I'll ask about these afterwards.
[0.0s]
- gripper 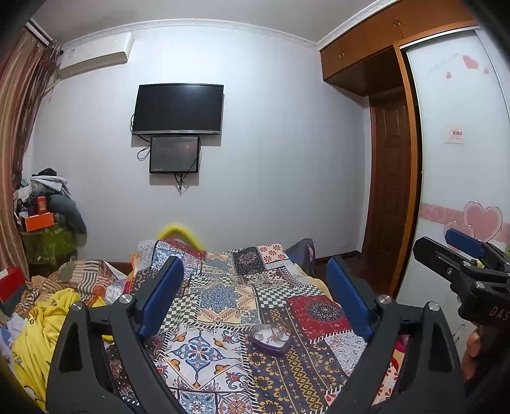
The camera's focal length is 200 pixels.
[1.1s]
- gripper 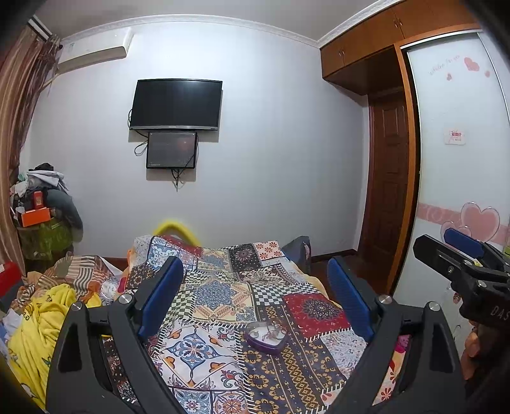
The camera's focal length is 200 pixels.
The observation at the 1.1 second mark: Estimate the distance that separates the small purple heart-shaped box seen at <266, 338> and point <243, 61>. Looks like 1.93 metres.
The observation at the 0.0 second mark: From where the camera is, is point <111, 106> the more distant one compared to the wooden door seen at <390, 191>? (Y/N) N.
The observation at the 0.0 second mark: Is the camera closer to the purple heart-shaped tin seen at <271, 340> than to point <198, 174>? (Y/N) Y.
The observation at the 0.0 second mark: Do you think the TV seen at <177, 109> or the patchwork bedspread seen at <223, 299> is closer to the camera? Pretty sure it's the patchwork bedspread.
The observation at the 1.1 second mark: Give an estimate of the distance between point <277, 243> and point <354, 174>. About 1.52 metres apart.
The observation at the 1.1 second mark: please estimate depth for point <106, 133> The depth is 1.19 metres.
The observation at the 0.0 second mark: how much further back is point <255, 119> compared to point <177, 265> by 1.48 metres
